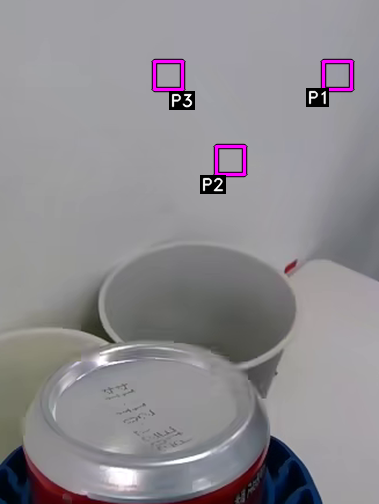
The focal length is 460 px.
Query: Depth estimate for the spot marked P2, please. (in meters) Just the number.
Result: 0.598
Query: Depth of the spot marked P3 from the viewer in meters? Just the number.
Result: 0.467
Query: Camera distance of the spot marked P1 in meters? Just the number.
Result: 0.708
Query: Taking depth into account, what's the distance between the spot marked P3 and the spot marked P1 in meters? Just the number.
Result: 0.348
